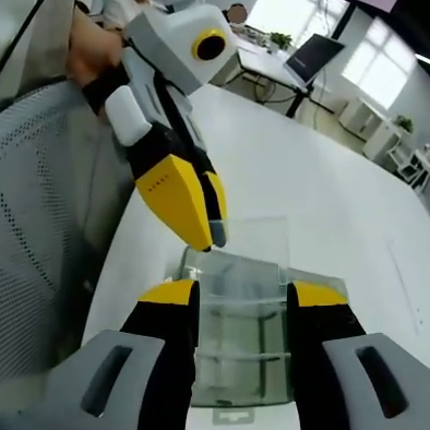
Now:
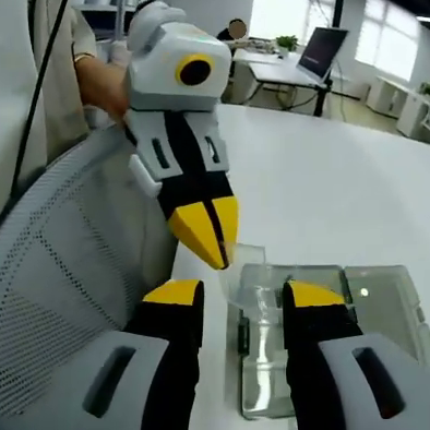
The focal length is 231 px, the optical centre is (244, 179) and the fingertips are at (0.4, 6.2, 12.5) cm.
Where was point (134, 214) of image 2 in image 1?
[85, 171]
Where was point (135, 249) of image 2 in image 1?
[81, 207]
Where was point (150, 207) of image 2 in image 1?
[100, 167]
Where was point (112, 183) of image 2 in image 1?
[73, 134]
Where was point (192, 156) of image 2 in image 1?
[179, 125]
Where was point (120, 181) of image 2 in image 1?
[81, 134]
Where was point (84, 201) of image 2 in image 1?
[42, 145]
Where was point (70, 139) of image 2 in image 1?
[47, 76]
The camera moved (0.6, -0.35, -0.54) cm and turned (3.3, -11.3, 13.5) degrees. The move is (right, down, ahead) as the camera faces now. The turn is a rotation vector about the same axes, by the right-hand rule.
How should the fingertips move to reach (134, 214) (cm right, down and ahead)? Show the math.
Same point in image 1: (85, 171)
Lens distortion: too large to triangulate
Depth ≈ 26.7 cm
Right of the camera ≈ -13.8 cm
Down from the camera ≈ 4.4 cm
From the fingertips = (right, down, depth) - fingertips = (-13.8, 4.4, 26.7) - (0.4, 6.2, 12.5) = (-14.2, -1.8, 14.2) cm
If I closed now, would that point be between the fingertips? no
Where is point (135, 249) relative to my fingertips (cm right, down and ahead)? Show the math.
Same point in image 1: (81, 207)
Lens distortion: too large to triangulate
Depth ≈ 25.8 cm
Right of the camera ≈ -13.6 cm
Down from the camera ≈ 8.8 cm
From the fingertips = (right, down, depth) - fingertips = (-13.6, 8.8, 25.8) - (0.4, 6.2, 12.5) = (-14.0, 2.6, 13.3) cm
If I closed now, would that point be between the fingertips? no
